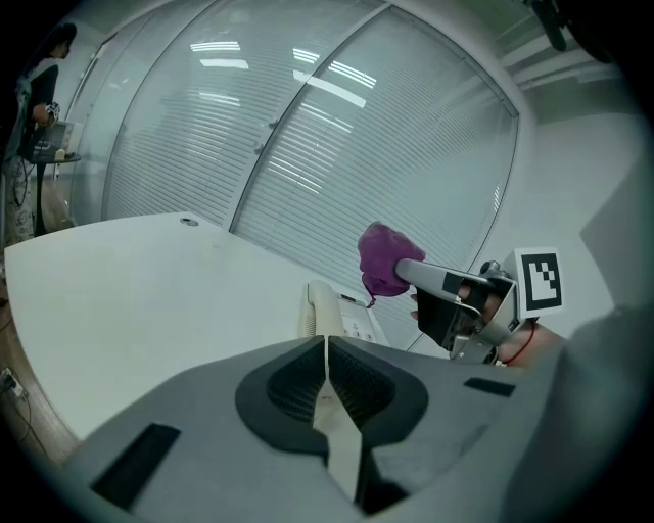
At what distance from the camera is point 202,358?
142 millimetres

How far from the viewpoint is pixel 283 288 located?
0.389m

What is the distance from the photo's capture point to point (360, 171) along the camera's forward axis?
1.711 ft

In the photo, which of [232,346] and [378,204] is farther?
[378,204]

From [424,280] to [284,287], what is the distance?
33.3cm

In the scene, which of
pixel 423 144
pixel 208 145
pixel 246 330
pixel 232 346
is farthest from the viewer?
pixel 423 144

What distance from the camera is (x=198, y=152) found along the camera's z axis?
0.438 meters

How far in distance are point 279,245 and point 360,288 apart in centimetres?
38.8

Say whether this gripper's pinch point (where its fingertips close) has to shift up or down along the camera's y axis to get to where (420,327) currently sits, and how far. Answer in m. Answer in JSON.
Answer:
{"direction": "down", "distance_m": 0.038}

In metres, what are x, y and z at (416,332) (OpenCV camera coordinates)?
(0.514, 0.408, 0.762)

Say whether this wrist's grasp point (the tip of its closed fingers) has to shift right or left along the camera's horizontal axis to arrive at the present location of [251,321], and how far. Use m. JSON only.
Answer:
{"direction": "left", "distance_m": 0.137}

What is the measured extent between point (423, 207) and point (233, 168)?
771mm

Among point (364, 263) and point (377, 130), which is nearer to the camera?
point (364, 263)

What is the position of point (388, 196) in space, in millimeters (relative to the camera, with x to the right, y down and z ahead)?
(244, -253, 553)

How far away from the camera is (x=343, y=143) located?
1.600 ft

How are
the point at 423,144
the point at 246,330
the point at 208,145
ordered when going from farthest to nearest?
the point at 423,144 > the point at 208,145 > the point at 246,330

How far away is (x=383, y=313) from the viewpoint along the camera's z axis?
71.0 centimetres

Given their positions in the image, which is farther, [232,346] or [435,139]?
[435,139]

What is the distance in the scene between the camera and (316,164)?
1.672 feet

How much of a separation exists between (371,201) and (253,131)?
52.0cm

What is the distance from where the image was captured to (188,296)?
0.678ft

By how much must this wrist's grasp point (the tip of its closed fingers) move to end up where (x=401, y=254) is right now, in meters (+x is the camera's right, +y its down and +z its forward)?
(0.085, -0.061, 0.071)

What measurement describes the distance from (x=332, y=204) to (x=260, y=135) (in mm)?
378

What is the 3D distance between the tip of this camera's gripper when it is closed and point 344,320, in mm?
190

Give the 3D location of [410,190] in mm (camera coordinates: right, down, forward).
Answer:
(339, -286, 547)

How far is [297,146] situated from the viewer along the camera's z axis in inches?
19.04

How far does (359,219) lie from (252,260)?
0.408 metres
